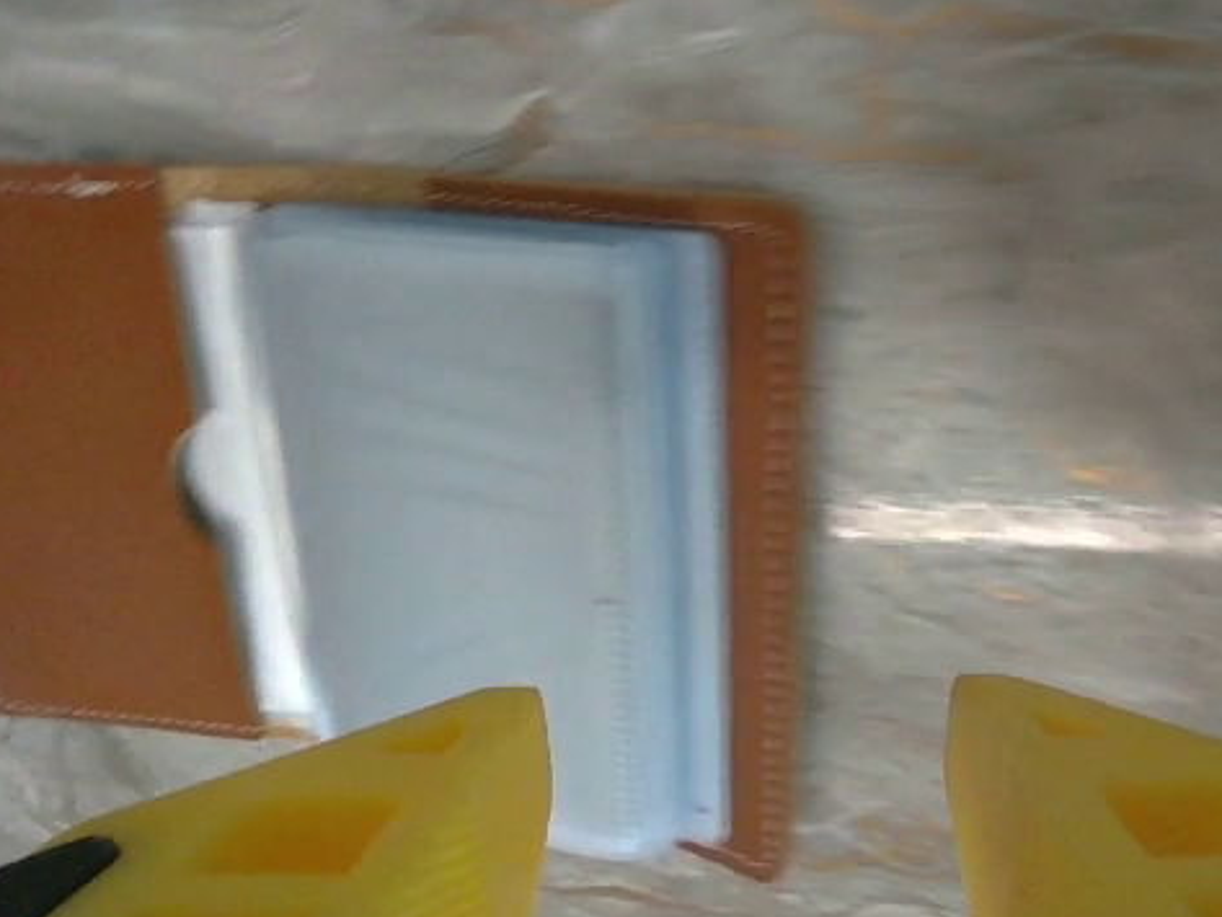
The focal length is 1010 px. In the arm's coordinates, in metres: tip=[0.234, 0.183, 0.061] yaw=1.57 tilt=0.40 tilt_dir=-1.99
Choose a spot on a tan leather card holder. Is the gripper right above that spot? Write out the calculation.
Tan leather card holder: pixel (47, 365)
Spot straight below the gripper: (876, 507)
Gap right in the picture ≈ -0.131 m
Gap up in the picture ≈ 0.014 m
Picture right, in the arm's axes = (cos(yaw), sin(yaw)) = (cos(1.57), sin(1.57)) = (0.001, 1.000)
Picture up, in the arm's axes = (-sin(yaw), cos(yaw)) = (-1.000, 0.001)
Move = gap right × picture right + gap up × picture up = -0.131 × (0.001, 1.000) + 0.014 × (-1.000, 0.001) = (-0.014, -0.131) m
New position = tip + move = (0.234, 0.183) + (-0.014, -0.131) = (0.220, 0.052) m
Length of the move = √((-0.014)² + (-0.131)²) = 0.132 m
Lined up (within 0.02 m)? 0.132 ≥ 0.02, so no
